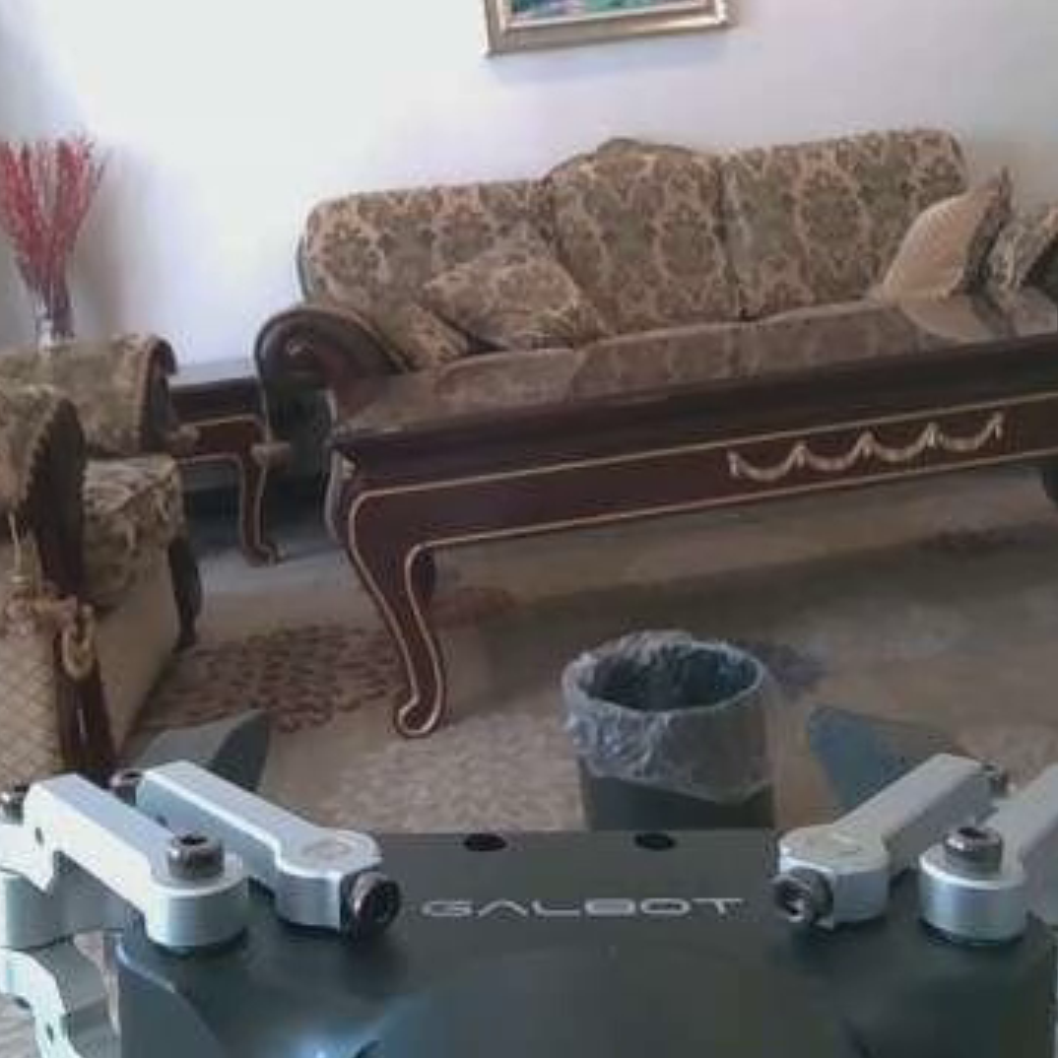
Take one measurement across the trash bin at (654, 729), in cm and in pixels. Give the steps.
Actual span ≈ 21.6 cm
Edge pixels: (568, 729), (772, 729)
Span in the image = 772 - 568 = 204 px
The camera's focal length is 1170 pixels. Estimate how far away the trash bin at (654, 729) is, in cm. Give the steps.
Distance from the camera = focal length * actual span / span in the image = 1170 * 21.6 / 204 = 123.9 cm
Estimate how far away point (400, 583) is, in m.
1.83
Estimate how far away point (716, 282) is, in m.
3.54
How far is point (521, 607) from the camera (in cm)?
247.9
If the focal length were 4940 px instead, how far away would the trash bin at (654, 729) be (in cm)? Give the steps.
Distance from the camera = focal length * actual span / span in the image = 4940 * 21.6 / 204 = 523.1 cm
